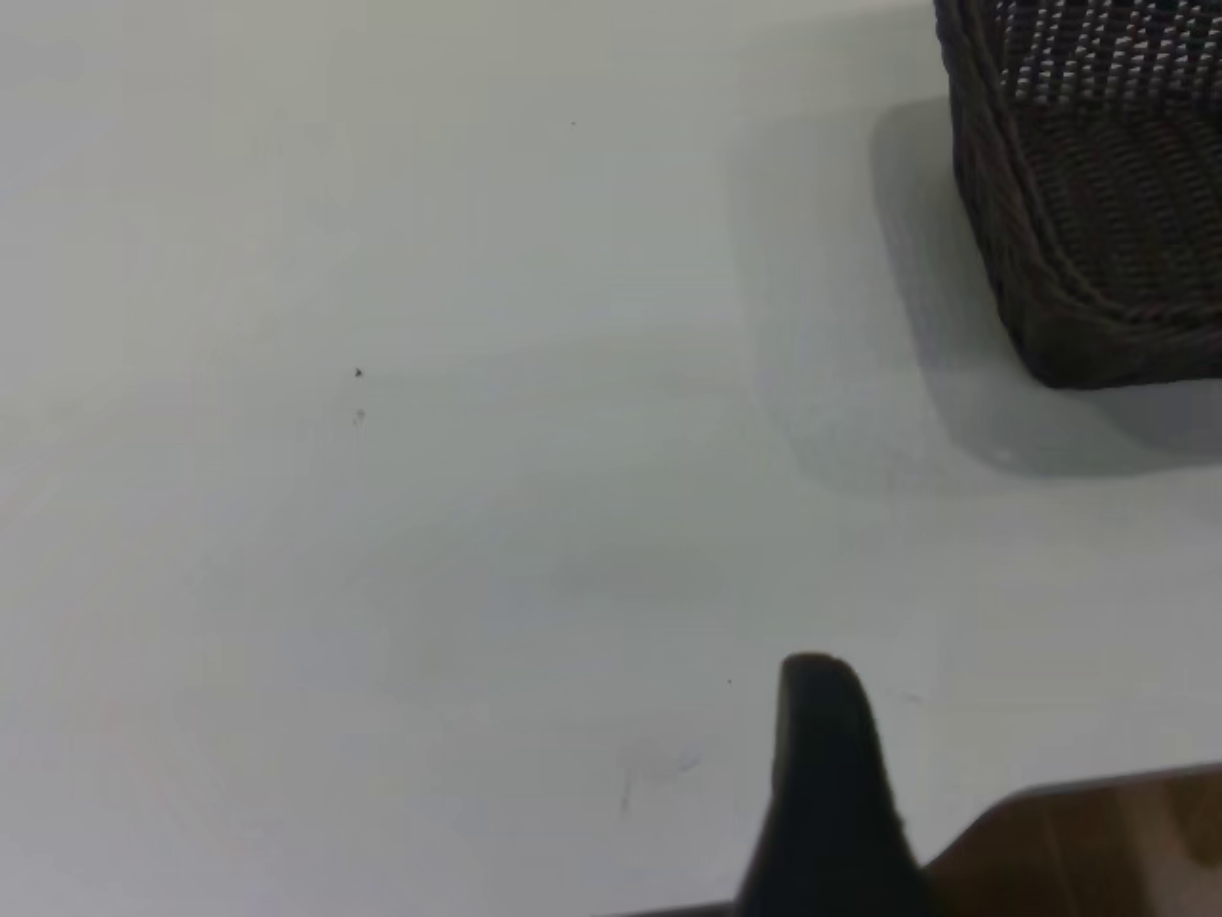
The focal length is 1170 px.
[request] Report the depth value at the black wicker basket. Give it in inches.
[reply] Relative to the camera, the black wicker basket sits at a depth of 21 inches.
